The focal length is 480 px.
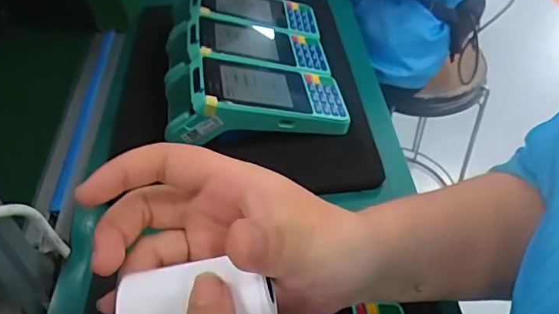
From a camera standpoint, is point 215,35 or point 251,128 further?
point 215,35

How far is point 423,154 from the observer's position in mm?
1573

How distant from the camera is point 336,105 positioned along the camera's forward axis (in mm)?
470

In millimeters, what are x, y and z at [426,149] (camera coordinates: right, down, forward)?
(460, -23, 1519)

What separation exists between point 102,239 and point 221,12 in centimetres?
39.6

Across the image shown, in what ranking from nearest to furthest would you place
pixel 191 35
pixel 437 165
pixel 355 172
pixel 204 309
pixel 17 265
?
pixel 204 309 → pixel 17 265 → pixel 355 172 → pixel 191 35 → pixel 437 165

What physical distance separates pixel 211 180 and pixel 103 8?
1.596 ft

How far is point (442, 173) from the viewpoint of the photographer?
1530mm

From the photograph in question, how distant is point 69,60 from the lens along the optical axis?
0.624 m

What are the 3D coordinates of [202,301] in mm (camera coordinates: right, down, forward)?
(-27, 51, 171)

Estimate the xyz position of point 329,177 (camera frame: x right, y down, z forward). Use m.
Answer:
(0.046, 0.018, 0.438)

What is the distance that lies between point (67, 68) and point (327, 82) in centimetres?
35.0

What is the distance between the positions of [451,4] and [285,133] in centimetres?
57.8

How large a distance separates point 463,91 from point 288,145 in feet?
2.367

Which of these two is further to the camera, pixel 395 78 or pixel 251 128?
pixel 395 78

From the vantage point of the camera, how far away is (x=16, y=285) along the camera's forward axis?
0.315 meters

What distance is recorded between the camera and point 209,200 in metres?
0.224

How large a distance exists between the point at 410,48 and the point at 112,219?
0.784 metres

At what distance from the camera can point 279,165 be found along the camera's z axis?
447mm

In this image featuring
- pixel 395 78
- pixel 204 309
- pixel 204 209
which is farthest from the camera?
pixel 395 78

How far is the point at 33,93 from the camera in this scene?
2.063 ft

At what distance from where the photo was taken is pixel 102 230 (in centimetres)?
21.0

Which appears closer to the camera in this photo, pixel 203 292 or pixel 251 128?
pixel 203 292
